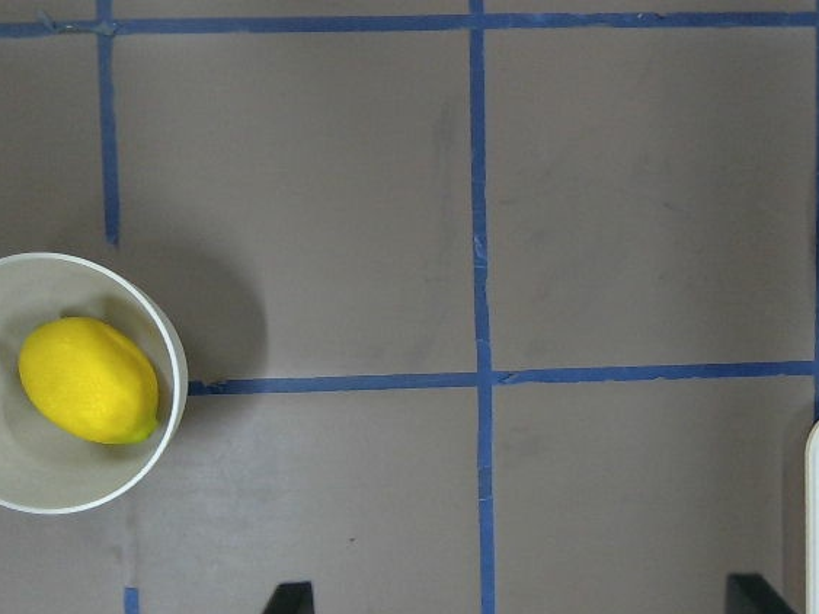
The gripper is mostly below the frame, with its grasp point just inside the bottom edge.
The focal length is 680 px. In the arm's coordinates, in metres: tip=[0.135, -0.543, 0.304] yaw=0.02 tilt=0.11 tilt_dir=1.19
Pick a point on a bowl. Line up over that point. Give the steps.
Bowl: pixel (53, 472)
Going straight down, the gripper lands at: (466, 427)
Gap right in the picture: about -0.263 m
Gap up in the picture: about -0.019 m
Picture right, in the arm's axes = (cos(yaw), sin(yaw)) = (cos(0.02), sin(0.02)) = (1.000, 0.020)
Picture up, in the arm's axes = (-sin(yaw), cos(yaw)) = (-0.020, 1.000)
Move = gap right * picture right + gap up * picture up = -0.263 * (1.000, 0.020) + (-0.019) * (-0.020, 1.000) = (-0.263, -0.024) m
New position = tip + move = (0.135, -0.543) + (-0.263, -0.024) = (-0.128, -0.567) m
Distance to move = sqrt((-0.263)^2 + (-0.024)^2) = 0.264 m
Already lined up (within 0.02 m)? 0.264 >= 0.02, so no
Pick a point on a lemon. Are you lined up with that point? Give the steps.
Lemon: pixel (89, 379)
Going straight down, the gripper lands at: (466, 427)
Gap right in the picture: about -0.224 m
Gap up in the picture: about 0.041 m
Picture right, in the arm's axes = (cos(yaw), sin(yaw)) = (cos(0.02), sin(0.02)) = (1.000, 0.020)
Picture up, in the arm's axes = (-sin(yaw), cos(yaw)) = (-0.020, 1.000)
Move = gap right * picture right + gap up * picture up = -0.224 * (1.000, 0.020) + 0.041 * (-0.020, 1.000) = (-0.225, 0.037) m
New position = tip + move = (0.135, -0.543) + (-0.225, 0.037) = (-0.090, -0.506) m
Distance to move = sqrt((-0.225)^2 + 0.037^2) = 0.228 m
Lined up (within 0.02 m)? 0.228 >= 0.02, so no
